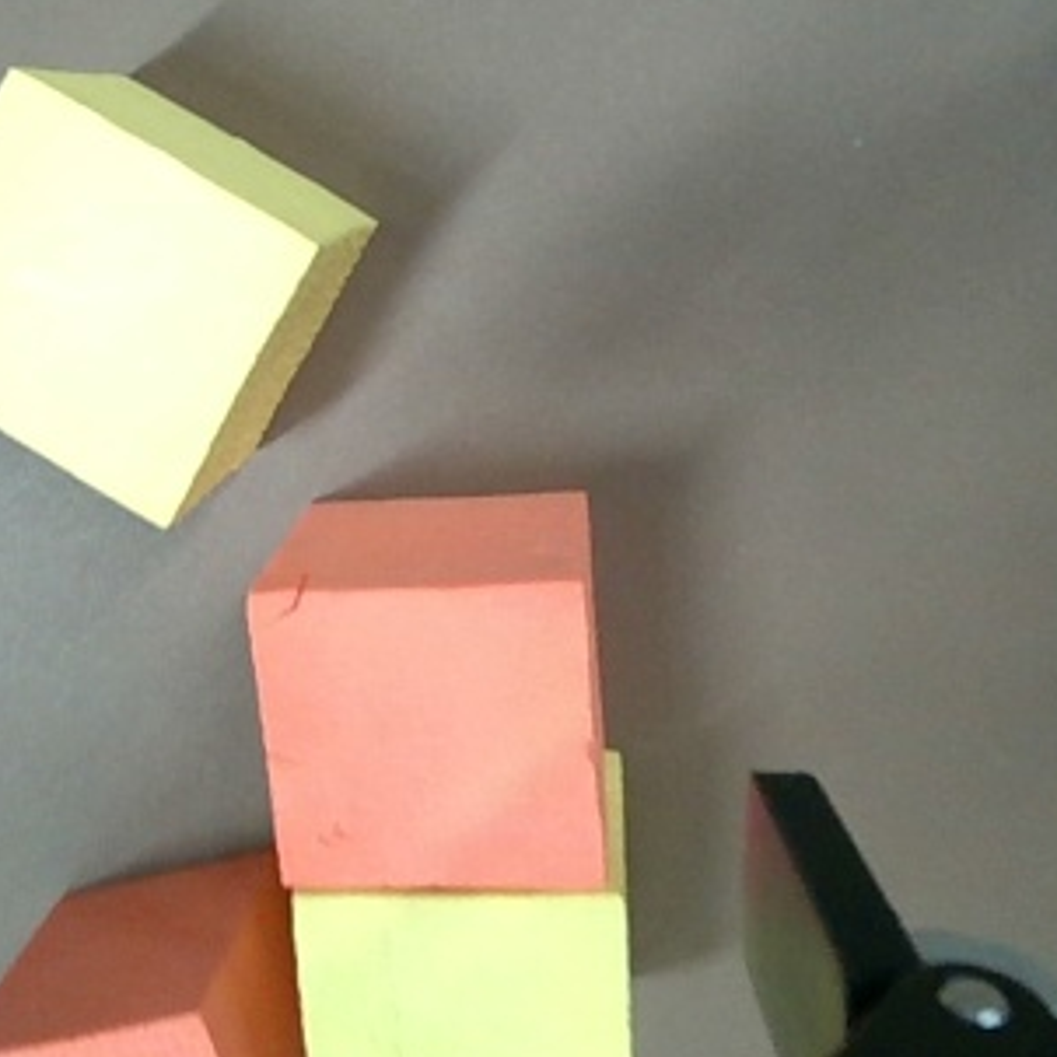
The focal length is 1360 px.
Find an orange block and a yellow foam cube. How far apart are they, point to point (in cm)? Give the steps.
Orange block: pixel (418, 628), depth ≈ 24.9 cm
Yellow foam cube: pixel (467, 1016), depth ≈ 26.1 cm
Gap in the image plane ≈ 7.9 cm
Depth gap = 26.1 − 24.9 = 1.2 cm
Total distance = √(gap in the image plane² + depth gap²) = √(7.9² + 1.2²) = 8.0 cm
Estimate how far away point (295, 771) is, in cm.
25.6
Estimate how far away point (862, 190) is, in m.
0.279
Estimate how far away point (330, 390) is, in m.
0.302
